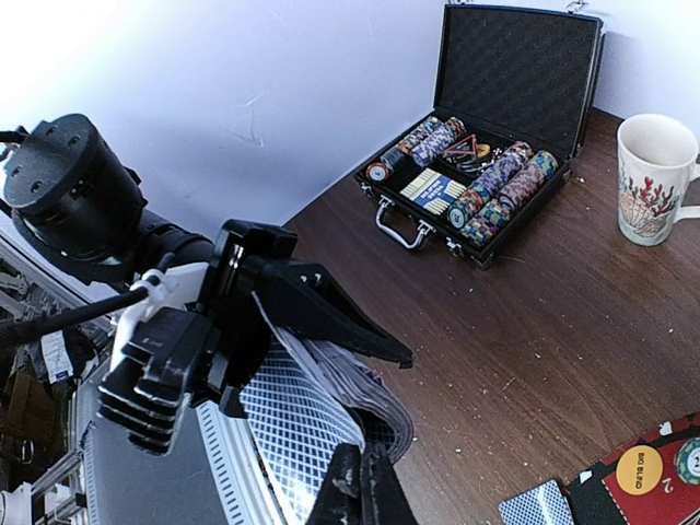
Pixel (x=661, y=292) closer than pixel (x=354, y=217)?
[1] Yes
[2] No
[1]

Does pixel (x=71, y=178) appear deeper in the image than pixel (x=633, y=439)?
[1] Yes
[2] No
[2]

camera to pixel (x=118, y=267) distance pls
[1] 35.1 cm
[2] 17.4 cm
[2]

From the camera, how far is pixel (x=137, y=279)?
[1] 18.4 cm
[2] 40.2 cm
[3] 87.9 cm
[1]

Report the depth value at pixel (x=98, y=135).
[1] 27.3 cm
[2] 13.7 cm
[2]

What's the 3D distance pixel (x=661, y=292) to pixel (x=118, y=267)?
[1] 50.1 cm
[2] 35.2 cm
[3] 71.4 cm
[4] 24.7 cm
[1]

